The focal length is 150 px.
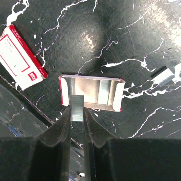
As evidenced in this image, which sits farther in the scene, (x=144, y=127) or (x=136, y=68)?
(x=144, y=127)

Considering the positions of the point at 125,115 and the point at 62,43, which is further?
the point at 125,115

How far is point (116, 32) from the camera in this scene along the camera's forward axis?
14.5 centimetres

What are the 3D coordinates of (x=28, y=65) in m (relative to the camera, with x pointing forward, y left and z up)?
(0.166, 0.072, 0.029)

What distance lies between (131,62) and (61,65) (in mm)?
77

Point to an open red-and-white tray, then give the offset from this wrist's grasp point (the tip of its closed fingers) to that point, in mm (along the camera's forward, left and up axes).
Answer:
[91,92], offset (32, -14, 19)

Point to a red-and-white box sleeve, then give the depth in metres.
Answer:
[17,57], 0.163 metres

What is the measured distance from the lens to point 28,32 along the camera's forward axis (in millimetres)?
159

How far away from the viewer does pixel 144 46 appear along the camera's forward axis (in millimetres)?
147

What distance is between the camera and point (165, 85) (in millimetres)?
163

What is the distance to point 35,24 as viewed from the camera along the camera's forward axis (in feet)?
0.50

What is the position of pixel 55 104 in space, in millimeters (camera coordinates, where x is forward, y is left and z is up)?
(202, 49, -19)

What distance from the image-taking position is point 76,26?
0.15 meters

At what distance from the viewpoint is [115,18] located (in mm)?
140

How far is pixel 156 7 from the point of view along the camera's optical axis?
0.13 m

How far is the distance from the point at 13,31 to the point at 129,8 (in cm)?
11.9

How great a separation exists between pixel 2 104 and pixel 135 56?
20.8 centimetres

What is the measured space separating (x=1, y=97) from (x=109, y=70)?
174mm
